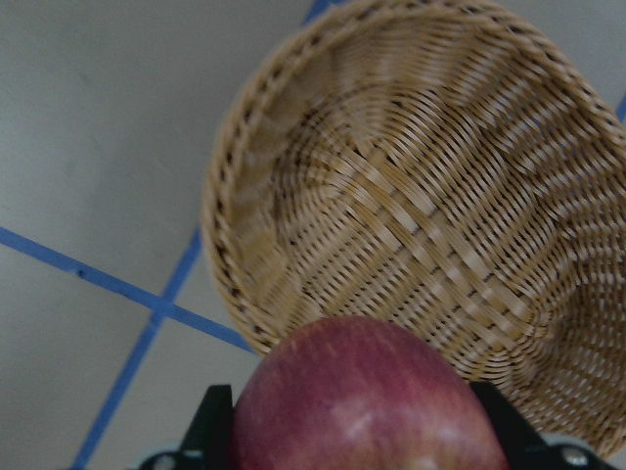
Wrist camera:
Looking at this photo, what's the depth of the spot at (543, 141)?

299 millimeters

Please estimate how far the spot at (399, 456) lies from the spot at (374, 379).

20 millimeters

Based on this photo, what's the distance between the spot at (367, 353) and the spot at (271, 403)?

31 millimeters

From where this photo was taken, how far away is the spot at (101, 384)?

313 millimeters

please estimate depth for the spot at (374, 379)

126 millimeters

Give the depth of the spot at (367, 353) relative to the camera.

134 millimeters

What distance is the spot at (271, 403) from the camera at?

127 millimeters

